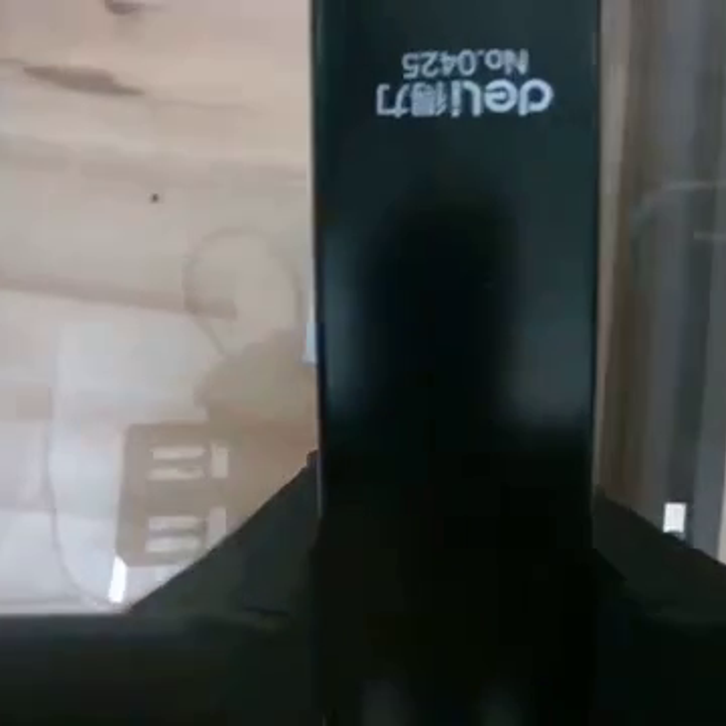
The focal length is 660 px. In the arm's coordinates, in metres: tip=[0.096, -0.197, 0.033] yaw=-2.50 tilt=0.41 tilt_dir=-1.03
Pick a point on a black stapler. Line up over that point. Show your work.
Black stapler: at (456, 303)
Spot straight below the gripper: (429, 477)
Error right in the picture ≈ -0.003 m
Error up in the picture ≈ 0.023 m
Picture right, in the arm's axes = (cos(yaw), sin(yaw)) = (cos(-2.50), sin(-2.50)) = (-0.801, -0.598)
Picture up, in the arm's axes = (-sin(yaw), cos(yaw)) = (0.598, -0.801)
Move = error right × picture right + error up × picture up = -0.003 × (-0.801, -0.598) + 0.023 × (0.598, -0.801) = (0.016, -0.017) m
Target = tip + move = (0.096, -0.197) + (0.016, -0.017) = (0.112, -0.214) m
Length of the move = √(0.016² + (-0.017)²) = 0.023 m
Lined up already (within 0.02 m)? 0.023 ≥ 0.02, so no
